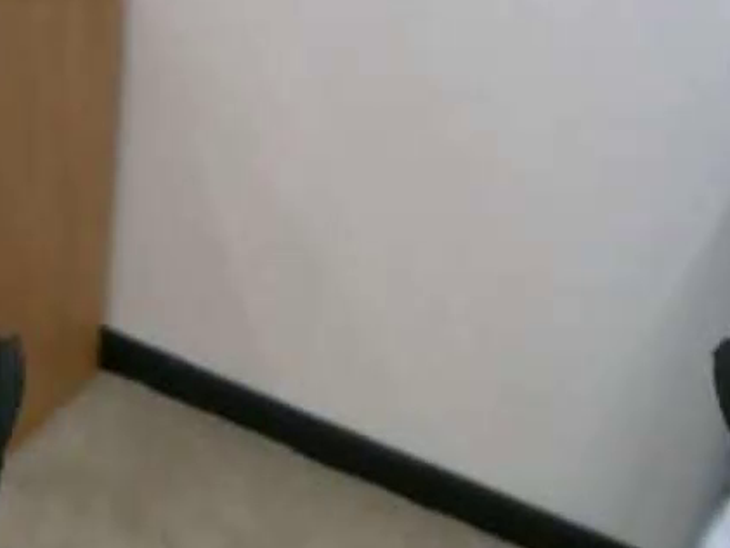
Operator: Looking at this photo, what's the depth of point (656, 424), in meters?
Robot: Around 1.064 meters.
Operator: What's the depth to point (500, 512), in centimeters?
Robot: Its depth is about 113.2 centimeters.
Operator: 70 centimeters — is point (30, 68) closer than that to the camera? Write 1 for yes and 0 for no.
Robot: 0
